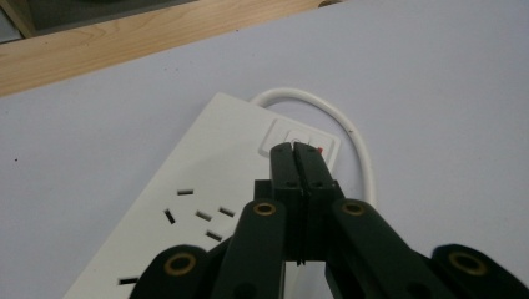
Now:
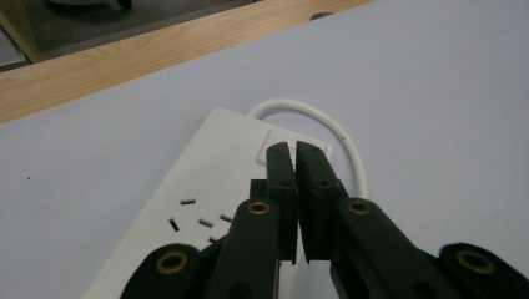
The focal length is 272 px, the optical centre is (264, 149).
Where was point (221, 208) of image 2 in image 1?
[220, 200]
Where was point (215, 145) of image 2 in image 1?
[216, 133]
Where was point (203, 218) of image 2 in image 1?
[201, 210]
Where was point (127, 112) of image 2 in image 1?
[124, 95]
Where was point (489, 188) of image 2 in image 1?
[500, 190]
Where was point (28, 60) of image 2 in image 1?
[22, 37]
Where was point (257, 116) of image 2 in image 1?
[261, 104]
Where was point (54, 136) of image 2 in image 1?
[45, 116]
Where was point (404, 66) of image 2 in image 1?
[416, 59]
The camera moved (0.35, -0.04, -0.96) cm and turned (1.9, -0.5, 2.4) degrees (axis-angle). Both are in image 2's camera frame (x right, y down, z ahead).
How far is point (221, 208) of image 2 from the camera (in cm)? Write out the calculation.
Match in image 1: (220, 200)
Lens distortion: small
Corrected for the turn = (220, 200) rotated by (-1.9, 0.5, -2.4) degrees = (225, 211)
Disparity in x = 225 - 221 = 4 px, too small to triangulate
Estimated depth ≈ 14.3 cm
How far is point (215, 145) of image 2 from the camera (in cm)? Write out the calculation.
Match in image 1: (216, 133)
Lens distortion: small
Corrected for the turn = (216, 133) rotated by (-1.9, 0.5, -2.4) degrees = (218, 144)
Disparity in x = 218 - 215 = 3 px, too small to triangulate
Estimated depth ≈ 16.7 cm
